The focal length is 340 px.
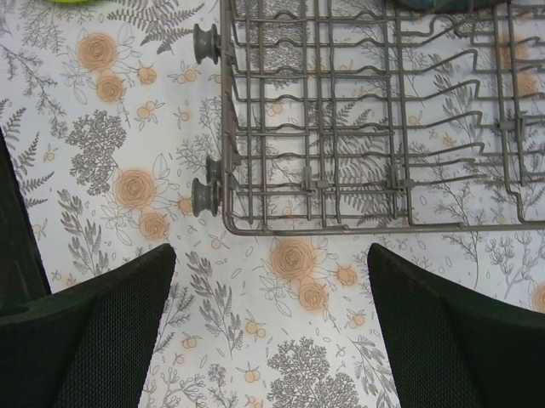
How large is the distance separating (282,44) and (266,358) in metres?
0.316

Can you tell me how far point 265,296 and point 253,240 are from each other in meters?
0.057

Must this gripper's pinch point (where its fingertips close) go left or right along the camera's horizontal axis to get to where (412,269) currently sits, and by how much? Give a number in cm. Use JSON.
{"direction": "right", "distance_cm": 4.7}

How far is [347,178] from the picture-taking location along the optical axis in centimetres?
33.6

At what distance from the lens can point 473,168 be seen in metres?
0.339

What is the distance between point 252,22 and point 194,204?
21.8cm

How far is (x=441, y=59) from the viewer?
1.130 ft

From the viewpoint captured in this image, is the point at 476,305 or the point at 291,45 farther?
the point at 291,45

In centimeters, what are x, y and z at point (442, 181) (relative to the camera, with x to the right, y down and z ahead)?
(16.1, -2.5, 31.7)

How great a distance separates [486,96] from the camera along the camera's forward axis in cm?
34.3

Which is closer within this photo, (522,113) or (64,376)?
(64,376)

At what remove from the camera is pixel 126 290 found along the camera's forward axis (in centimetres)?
10.0

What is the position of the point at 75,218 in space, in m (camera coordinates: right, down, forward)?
(-0.196, 0.011, 0.329)

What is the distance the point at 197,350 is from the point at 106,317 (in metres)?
0.263

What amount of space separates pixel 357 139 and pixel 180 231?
0.199 metres

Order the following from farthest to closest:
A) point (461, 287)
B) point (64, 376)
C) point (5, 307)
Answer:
point (5, 307), point (461, 287), point (64, 376)

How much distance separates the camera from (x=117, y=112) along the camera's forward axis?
335 millimetres

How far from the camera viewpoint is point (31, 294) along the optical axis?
0.325 metres

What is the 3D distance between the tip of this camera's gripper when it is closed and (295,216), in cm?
17.3

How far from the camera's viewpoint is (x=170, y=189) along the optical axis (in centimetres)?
33.3

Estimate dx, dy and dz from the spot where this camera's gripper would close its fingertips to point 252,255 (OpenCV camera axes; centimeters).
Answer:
(-1.9, 2.8, 18.2)

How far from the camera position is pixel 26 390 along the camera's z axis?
0.063 meters

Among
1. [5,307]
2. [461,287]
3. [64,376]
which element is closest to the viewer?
[64,376]

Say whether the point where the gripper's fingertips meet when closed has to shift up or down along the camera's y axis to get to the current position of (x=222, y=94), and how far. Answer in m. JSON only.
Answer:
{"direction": "up", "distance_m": 0.101}

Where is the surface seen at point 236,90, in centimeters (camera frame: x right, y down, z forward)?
(-3.6, -11.6, 32.9)

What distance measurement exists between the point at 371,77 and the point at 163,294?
0.961 feet
